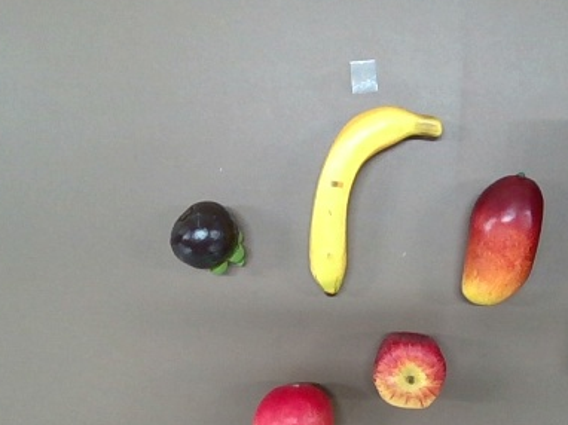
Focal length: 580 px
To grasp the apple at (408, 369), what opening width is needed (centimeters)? My estimate is 6.3 cm.
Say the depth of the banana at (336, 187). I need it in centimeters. The banana at (336, 187) sits about 51.5 cm away.
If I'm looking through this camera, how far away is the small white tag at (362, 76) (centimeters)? It's roughly 53.8 cm from the lens.
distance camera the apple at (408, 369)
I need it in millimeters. I'd say 507 mm.
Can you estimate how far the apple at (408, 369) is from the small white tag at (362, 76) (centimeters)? Just about 27.1 cm.
